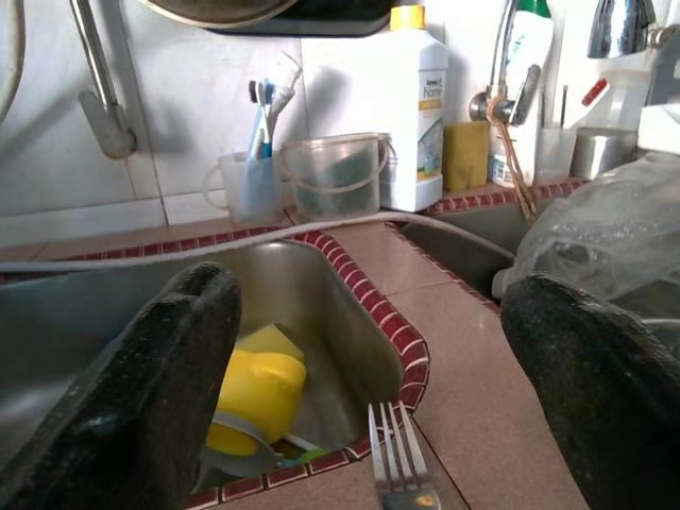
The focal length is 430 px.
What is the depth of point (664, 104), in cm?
61.7
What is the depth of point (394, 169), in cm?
50.4
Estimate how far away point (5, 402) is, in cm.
42.8
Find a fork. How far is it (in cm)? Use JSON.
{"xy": [405, 486], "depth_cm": 17.9}
